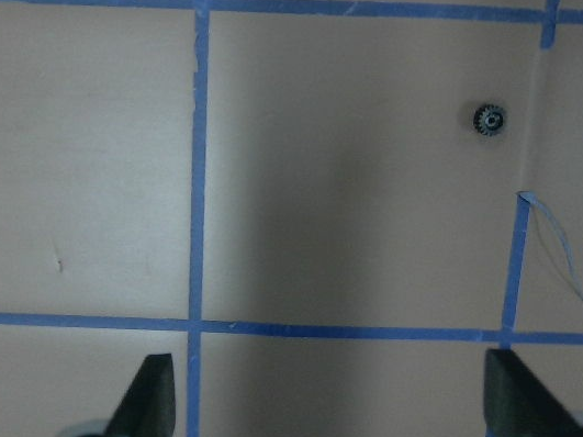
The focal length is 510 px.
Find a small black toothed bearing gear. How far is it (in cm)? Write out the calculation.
Location: (489, 116)
Edge pixels: (473, 120), (505, 120)
Size in pixels = 505 − 473 = 32 px
Physical size ≈ 2.2 cm
Distance from the camera = focal length × physical size / size in pixels = 510 × 2.2 / 32 = 35.1 cm
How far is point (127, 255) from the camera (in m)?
0.373
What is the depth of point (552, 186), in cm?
36.1
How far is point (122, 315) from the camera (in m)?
0.383
